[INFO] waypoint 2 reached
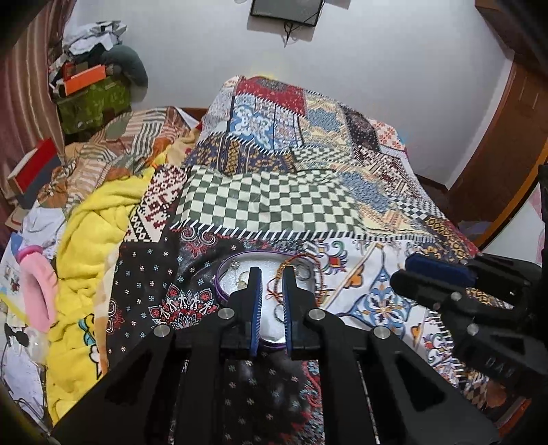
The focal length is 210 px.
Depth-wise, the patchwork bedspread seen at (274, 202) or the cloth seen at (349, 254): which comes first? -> the cloth
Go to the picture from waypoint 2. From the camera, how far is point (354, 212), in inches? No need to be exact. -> 12 inches
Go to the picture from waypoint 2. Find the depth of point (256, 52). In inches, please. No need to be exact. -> 40 inches
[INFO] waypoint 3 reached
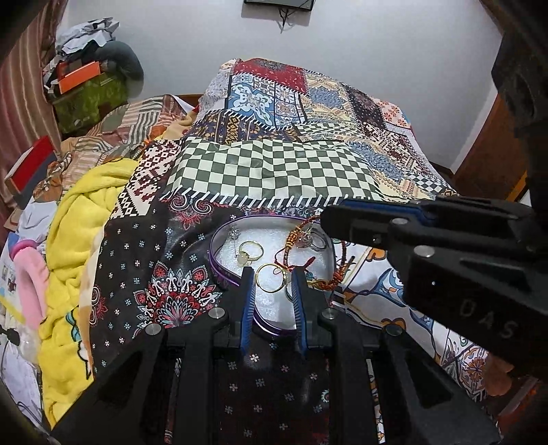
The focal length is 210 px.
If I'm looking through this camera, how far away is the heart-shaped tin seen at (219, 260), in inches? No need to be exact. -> 6 inches
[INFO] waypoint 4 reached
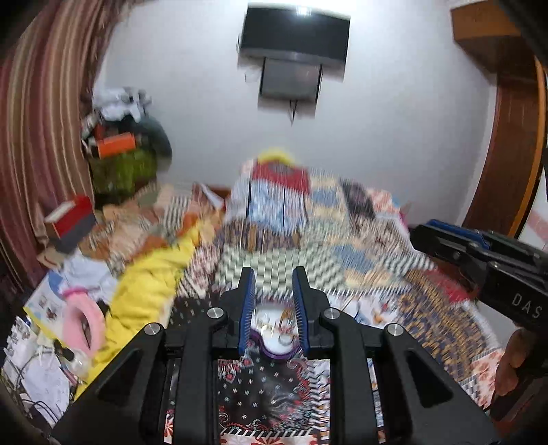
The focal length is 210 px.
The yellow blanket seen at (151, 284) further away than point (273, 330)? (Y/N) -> Y
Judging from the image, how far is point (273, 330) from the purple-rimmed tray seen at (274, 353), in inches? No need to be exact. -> 2 inches
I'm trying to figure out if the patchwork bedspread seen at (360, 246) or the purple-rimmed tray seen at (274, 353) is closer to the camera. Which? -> the purple-rimmed tray
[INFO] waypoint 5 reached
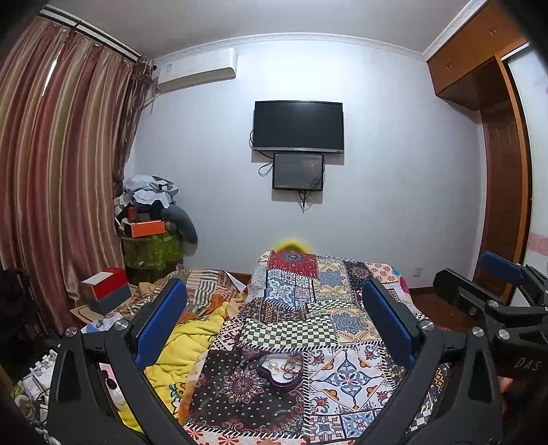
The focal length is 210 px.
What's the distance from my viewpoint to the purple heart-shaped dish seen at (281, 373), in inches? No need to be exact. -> 14 inches
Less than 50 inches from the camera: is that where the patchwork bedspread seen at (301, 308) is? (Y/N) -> Y
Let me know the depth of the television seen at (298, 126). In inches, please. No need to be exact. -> 62 inches
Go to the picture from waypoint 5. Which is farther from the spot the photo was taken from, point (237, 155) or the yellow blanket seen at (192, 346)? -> point (237, 155)
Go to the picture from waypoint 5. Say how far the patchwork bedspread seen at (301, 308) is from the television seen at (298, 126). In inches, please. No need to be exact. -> 53 inches
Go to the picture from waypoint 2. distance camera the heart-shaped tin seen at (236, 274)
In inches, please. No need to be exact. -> 8 inches
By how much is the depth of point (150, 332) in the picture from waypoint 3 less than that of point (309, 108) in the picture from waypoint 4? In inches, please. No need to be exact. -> 51 inches
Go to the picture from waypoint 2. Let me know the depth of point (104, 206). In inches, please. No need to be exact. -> 11 inches
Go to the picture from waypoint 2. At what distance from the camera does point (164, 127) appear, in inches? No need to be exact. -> 29 inches
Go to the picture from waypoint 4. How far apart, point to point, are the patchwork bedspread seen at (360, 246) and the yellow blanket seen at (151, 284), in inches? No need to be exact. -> 21 inches
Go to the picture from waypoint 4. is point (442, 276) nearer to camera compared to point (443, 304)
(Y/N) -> N
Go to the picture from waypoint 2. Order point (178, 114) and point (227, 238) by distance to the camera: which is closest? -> point (227, 238)
